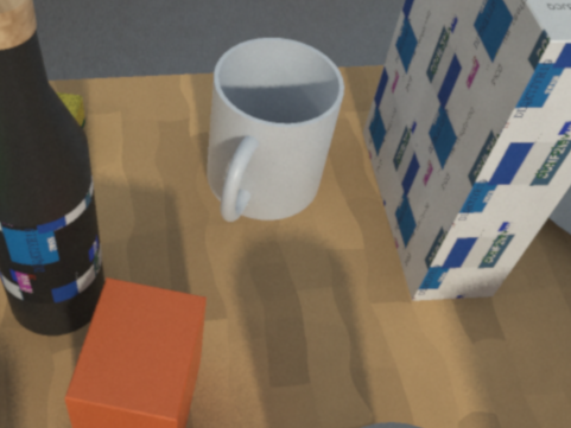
Let me know the depth of the spot at pixel x=210, y=83.
Answer:
58.1 cm
Let me know the depth of the bottle @ x=27, y=161.
Answer:
31.2 cm
Let me know the depth of the block @ x=137, y=375.
Answer:
34.0 cm
Let me know the depth of the mug @ x=274, y=149.
Answer:
44.5 cm
